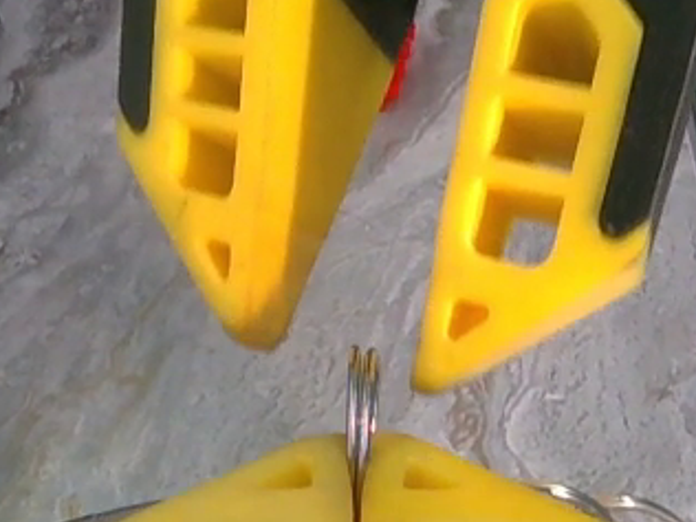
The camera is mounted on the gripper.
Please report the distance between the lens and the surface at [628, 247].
It's about 4.1 in away.

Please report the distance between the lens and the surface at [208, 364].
It's about 11.5 in away.

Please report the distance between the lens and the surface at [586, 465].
It's about 10.2 in away.

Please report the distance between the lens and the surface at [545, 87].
It's about 4.1 in away.

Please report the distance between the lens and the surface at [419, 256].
It's about 12.6 in away.

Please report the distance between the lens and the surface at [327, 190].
It's about 5.7 in away.

